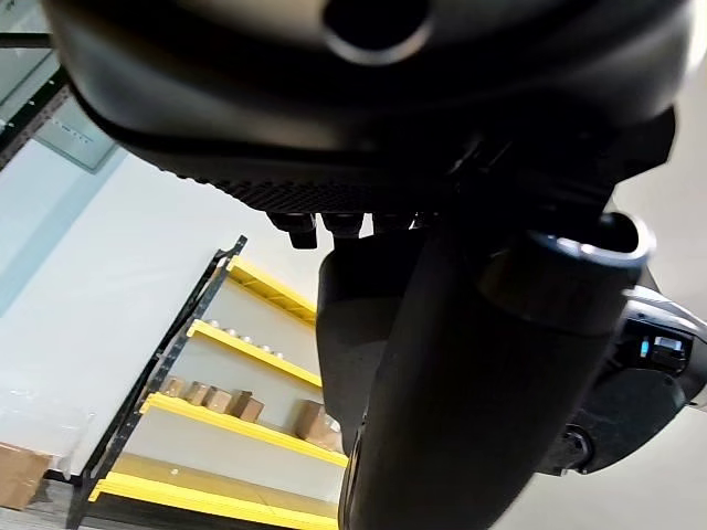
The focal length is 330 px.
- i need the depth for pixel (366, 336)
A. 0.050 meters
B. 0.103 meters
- B.
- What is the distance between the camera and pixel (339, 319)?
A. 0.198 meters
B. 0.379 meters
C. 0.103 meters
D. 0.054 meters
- C.
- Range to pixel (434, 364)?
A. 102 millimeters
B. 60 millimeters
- B.
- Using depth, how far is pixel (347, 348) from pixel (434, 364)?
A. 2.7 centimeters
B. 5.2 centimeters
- B.
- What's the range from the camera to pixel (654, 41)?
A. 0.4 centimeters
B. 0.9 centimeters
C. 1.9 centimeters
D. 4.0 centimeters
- D.
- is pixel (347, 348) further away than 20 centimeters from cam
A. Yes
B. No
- B.
